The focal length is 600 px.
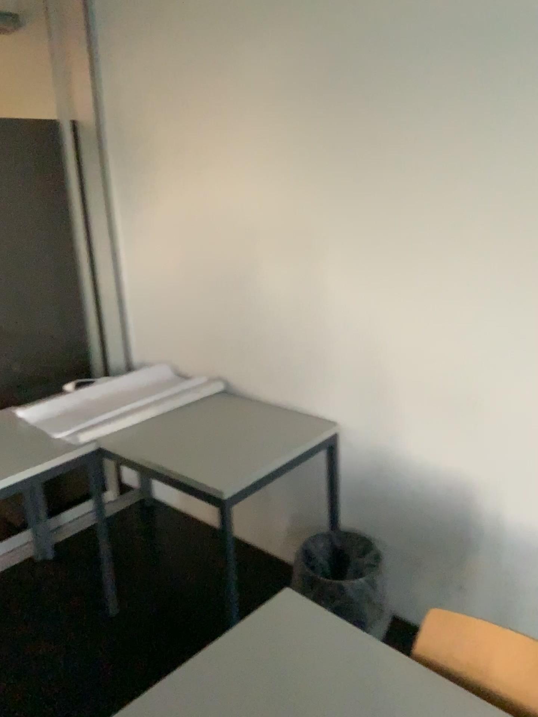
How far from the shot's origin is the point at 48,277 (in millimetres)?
2826

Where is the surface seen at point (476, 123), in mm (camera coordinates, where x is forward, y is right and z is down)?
(1624, 563, -614)

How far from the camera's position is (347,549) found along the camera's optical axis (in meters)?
2.24

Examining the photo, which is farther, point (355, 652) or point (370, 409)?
point (370, 409)

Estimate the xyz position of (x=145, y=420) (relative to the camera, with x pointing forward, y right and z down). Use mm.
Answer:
(2254, -458, 261)

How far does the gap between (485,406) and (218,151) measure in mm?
1335

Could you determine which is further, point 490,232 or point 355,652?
point 490,232

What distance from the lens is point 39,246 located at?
2.77 m

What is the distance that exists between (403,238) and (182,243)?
1.05 meters

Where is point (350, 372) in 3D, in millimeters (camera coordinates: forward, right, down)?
(2115, 290, 77)

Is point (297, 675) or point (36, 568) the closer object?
point (297, 675)

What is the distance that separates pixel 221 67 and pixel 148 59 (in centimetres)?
42

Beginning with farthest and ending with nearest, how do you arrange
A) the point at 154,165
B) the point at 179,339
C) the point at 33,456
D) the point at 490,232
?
the point at 179,339 → the point at 154,165 → the point at 33,456 → the point at 490,232

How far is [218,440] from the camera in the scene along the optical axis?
2.09m

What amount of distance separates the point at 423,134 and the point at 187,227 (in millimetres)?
1101

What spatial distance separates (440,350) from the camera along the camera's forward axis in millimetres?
1862

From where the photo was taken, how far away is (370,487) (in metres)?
2.18

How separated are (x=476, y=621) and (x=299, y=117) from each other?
62.0 inches

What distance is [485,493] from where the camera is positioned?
6.15 feet

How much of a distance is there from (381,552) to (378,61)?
1656 mm

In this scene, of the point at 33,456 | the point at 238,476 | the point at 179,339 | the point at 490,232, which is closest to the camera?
the point at 490,232

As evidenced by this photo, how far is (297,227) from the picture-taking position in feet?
6.96

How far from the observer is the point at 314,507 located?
2.41 metres
